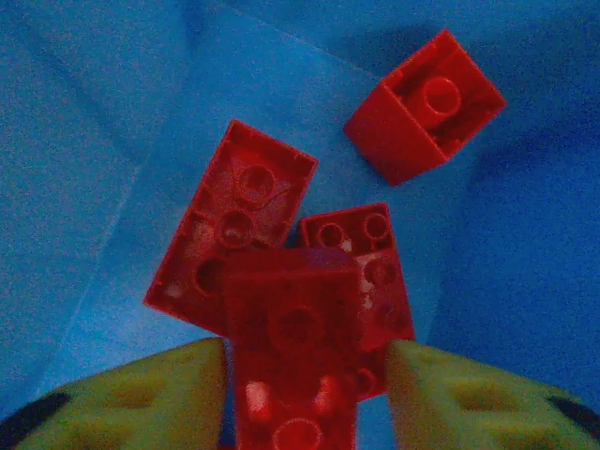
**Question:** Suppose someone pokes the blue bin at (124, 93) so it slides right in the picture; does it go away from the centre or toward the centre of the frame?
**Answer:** toward the centre

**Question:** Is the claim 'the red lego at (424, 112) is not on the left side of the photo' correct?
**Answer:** yes

